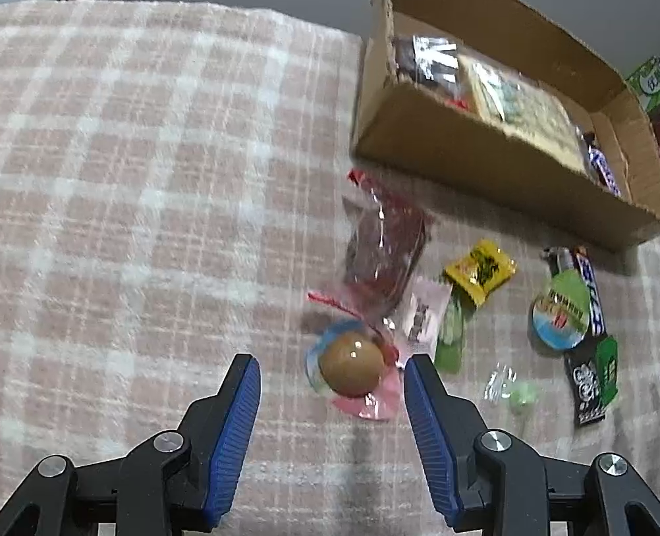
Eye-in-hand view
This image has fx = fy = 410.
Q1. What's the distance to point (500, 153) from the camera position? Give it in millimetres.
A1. 190 millimetres

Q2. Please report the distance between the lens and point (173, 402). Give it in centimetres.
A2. 15.2 centimetres

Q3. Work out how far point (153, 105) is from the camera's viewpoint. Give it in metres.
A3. 0.194 metres

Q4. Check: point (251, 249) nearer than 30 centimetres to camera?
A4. yep

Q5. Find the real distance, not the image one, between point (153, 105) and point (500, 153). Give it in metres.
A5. 0.186 metres

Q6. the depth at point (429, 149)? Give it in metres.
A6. 0.203 metres

